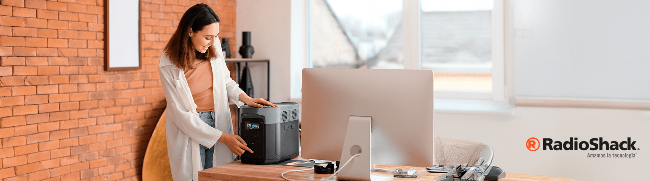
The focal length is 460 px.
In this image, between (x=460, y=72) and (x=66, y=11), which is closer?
(x=66, y=11)

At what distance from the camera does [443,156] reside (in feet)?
9.14

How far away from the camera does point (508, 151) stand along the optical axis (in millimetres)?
3486

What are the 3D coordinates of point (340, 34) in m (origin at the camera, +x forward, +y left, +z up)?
(4.18, -0.14, 0.51)

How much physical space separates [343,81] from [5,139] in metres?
2.13

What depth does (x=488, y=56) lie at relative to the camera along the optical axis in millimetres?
3672

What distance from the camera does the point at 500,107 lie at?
356cm

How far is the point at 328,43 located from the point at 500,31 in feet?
4.92

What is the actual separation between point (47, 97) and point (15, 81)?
210mm

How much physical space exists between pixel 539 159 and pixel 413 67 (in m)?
1.20

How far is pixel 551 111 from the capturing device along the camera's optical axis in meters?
3.32

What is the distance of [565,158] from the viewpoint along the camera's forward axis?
3.32 meters

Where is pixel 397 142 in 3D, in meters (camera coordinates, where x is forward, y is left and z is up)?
(1.72, -0.27, -0.19)

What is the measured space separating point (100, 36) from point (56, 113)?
1.91 feet

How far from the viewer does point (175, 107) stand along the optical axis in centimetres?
218

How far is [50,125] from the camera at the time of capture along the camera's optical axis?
9.43 ft

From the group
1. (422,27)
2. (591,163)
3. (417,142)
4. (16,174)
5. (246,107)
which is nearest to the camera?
(417,142)

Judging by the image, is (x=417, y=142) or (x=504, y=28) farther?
(x=504, y=28)

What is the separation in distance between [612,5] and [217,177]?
9.27 ft

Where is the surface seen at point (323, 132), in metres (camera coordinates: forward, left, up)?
(1.80, 0.01, -0.16)

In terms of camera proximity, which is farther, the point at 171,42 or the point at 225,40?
the point at 225,40

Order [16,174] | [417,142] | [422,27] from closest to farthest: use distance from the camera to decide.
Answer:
[417,142]
[16,174]
[422,27]

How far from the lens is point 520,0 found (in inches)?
133
